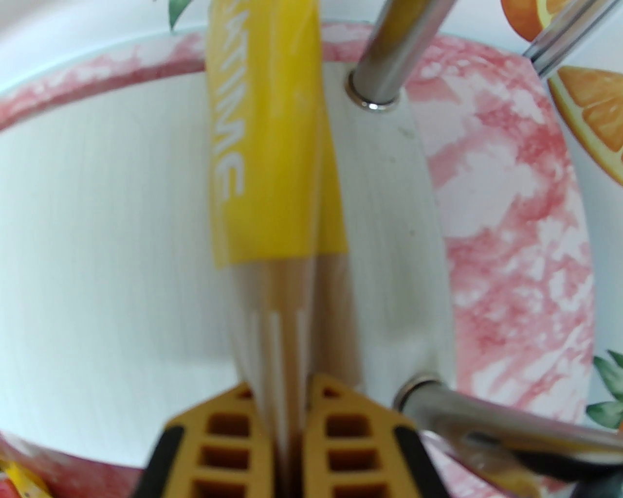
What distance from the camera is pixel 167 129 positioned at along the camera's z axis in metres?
0.142

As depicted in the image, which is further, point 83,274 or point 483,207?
point 483,207

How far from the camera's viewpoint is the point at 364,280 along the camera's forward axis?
0.448 ft

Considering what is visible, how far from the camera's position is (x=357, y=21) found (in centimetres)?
24.2

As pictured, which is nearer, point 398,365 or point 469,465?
point 469,465

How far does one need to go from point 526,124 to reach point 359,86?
0.723 feet

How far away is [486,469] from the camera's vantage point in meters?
0.060

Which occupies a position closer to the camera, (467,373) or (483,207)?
(467,373)

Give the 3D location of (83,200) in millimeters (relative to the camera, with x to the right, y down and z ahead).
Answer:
(-101, -17, 133)

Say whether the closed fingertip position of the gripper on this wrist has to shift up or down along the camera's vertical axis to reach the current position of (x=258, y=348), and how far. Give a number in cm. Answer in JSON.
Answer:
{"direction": "up", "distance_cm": 2.7}

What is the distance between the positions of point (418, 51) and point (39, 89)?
320mm

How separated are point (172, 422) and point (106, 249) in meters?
0.097

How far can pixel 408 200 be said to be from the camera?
144mm

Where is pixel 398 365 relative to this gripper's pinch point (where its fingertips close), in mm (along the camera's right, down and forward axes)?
(45, 9, 41)

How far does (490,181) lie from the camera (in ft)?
0.728

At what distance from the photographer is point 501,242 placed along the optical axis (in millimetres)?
214

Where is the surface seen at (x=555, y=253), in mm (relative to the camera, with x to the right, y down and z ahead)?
(240, 16, 218)

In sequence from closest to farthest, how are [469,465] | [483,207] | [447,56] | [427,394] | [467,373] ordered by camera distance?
[469,465], [427,394], [467,373], [483,207], [447,56]

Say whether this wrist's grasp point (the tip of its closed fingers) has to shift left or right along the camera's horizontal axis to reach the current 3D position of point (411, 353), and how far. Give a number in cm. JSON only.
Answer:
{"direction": "right", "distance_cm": 5.2}

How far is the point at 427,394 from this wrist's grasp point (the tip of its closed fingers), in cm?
6.3

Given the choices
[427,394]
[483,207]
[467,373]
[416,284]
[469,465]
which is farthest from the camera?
[483,207]

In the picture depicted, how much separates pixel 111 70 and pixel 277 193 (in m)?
0.255

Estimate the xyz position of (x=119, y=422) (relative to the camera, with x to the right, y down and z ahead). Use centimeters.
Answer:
(-8.2, 8.9, 11.7)

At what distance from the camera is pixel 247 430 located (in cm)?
7.2

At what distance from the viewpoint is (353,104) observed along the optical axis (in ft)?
0.494

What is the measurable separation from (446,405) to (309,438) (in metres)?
0.071

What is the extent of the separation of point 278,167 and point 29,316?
6.18 inches
